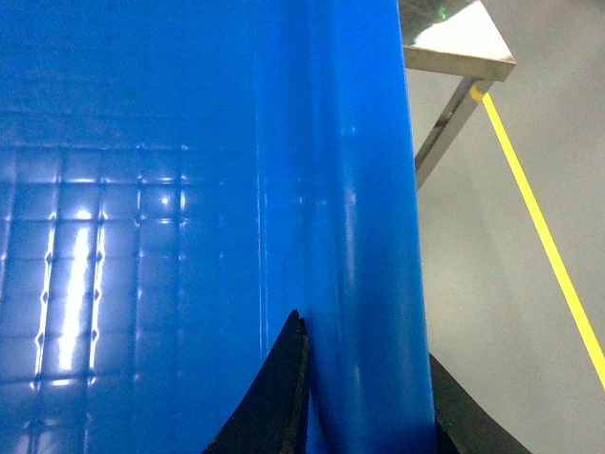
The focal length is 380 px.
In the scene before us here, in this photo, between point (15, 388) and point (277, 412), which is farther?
point (15, 388)

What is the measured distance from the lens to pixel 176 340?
0.20 metres

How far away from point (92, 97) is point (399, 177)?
22.6 centimetres

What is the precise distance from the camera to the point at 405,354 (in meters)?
0.06

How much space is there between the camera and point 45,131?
0.734 feet

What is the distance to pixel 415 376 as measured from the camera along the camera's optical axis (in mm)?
63

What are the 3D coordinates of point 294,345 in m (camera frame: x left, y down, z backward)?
(0.002, 0.024, -0.078)

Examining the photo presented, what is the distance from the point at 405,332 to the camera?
2.58 inches

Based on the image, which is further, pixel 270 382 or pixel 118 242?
pixel 118 242

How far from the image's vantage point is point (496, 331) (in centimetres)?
114.8

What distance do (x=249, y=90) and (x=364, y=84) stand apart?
18.5cm

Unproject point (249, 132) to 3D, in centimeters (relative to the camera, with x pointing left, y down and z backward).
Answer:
(3.2, -5.8, -23.5)

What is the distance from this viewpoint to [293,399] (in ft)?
0.21

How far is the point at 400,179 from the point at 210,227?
0.17 metres

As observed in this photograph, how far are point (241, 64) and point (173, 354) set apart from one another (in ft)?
0.58

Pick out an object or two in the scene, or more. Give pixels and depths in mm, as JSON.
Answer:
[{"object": "steel frame leg", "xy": [447, 123], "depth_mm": 729}]

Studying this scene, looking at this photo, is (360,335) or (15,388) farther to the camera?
(15,388)

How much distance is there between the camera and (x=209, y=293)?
0.21m
